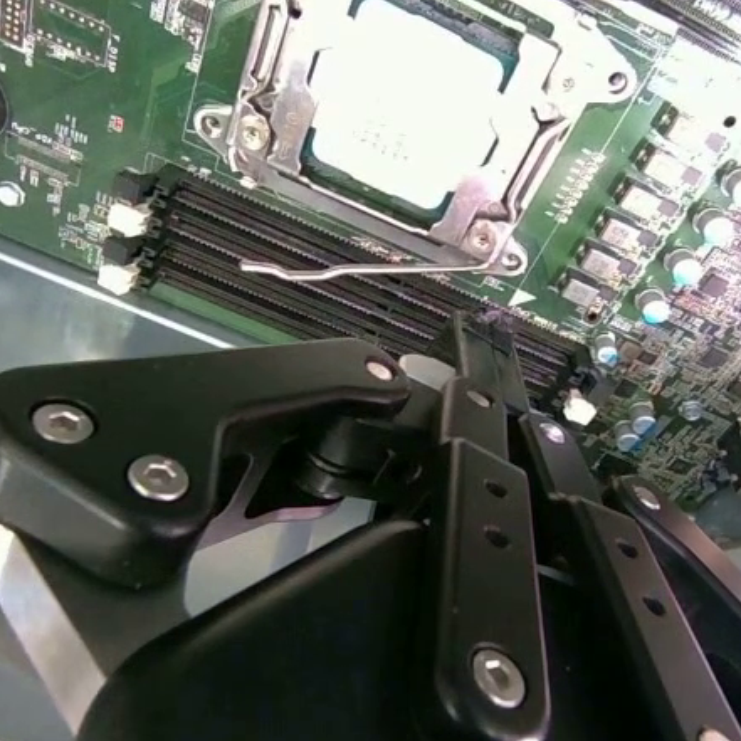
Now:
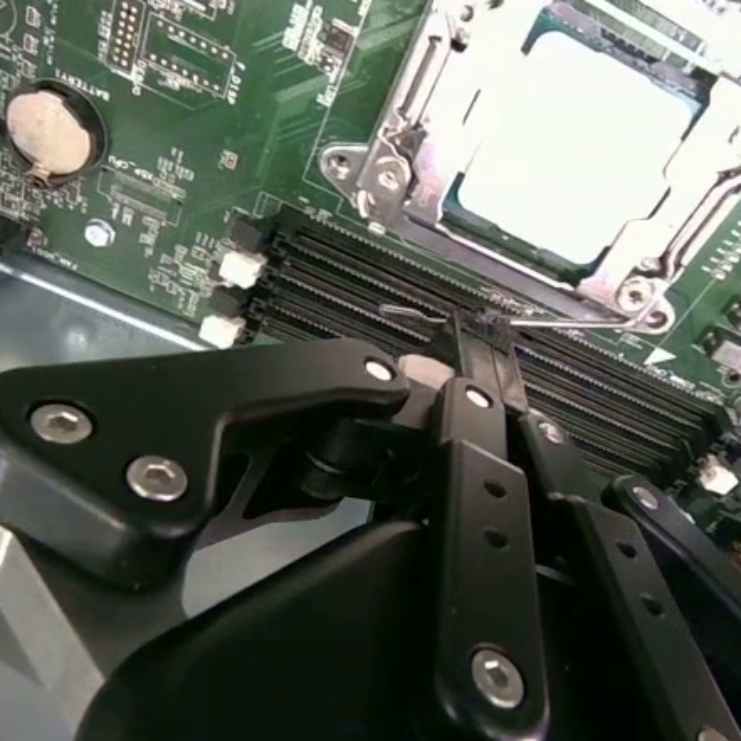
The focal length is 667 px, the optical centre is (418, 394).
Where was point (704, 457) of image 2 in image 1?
[566, 391]
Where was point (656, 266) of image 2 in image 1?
[499, 210]
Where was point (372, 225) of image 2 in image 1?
[244, 180]
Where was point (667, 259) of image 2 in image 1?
[508, 203]
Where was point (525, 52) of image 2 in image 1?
[352, 16]
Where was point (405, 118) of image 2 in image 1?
[258, 80]
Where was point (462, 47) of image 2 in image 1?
[298, 14]
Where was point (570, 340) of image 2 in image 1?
[437, 284]
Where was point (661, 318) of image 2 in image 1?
[517, 261]
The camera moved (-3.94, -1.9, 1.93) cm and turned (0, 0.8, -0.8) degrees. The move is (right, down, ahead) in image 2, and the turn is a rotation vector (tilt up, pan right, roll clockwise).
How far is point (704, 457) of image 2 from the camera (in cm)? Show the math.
Match in image 1: (566, 391)
Lens distortion: small
With the camera's turn undone = (566, 391) rotated by (0, -0.8, 0.8) degrees = (556, 393)
Shift in x = 556 − 704 = -148 px
Pixels from centre = 556 − 418 = 138 px
Depth = (focal length × move right − pixels from centre × move ahead) ÷ shift = (667 × (-3.94) − 138 × 1.93) ÷ (-148) = (-2627.98 − 266.34) ÷ (-148) = -2894.32 ÷ (-148) = 19.6 cm
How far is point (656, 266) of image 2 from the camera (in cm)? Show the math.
Match in image 1: (499, 210)
Lens distortion: small
With the camera's turn undone = (499, 210) rotated by (0, -0.8, 0.8) degrees = (492, 211)
Shift in x = 492 − 656 = -164 px
Pixels from centre = 492 − 418 = 74 px
Depth = (focal length × move right − pixels from centre × move ahead) ÷ shift = (667 × (-3.94) − 74 × 1.93) ÷ (-164) = (-2627.98 − 142.82) ÷ (-164) = -2770.8 ÷ (-164) = 16.9 cm
